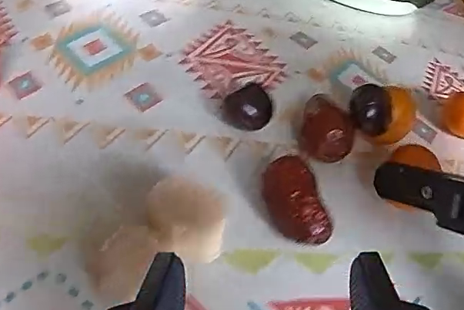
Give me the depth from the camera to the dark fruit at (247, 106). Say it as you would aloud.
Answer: Twenty-five centimetres
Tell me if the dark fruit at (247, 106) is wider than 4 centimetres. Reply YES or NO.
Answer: NO
